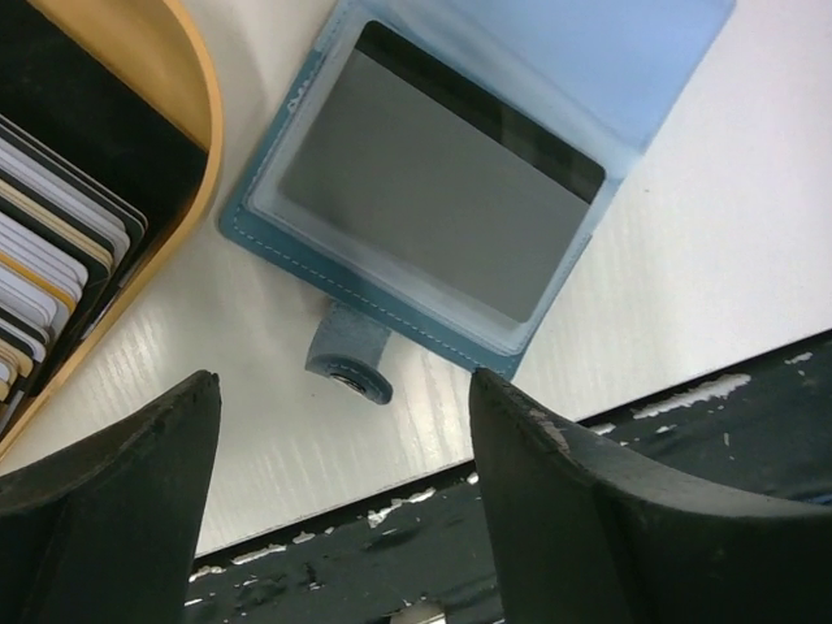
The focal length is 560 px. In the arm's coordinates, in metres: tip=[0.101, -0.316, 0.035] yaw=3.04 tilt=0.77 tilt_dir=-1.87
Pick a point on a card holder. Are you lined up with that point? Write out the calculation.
Card holder: at (468, 120)
Spot straight below the gripper: (338, 379)
Offset right in the picture: about 0.040 m
Offset up in the picture: about 0.071 m
Picture right, in the arm's axes = (cos(yaw), sin(yaw)) = (cos(3.04), sin(3.04)) = (-0.995, 0.101)
Picture up, in the arm's axes = (-sin(yaw), cos(yaw)) = (-0.101, -0.995)
Move = offset right * picture right + offset up * picture up = 0.040 * (-0.995, 0.101) + 0.071 * (-0.101, -0.995) = (-0.047, -0.067) m
New position = tip + move = (0.101, -0.316) + (-0.047, -0.067) = (0.054, -0.383) m
Length of the move = sqrt((-0.047)^2 + (-0.067)^2) = 0.082 m
Lined up (within 0.02 m)? 0.082 >= 0.02, so no
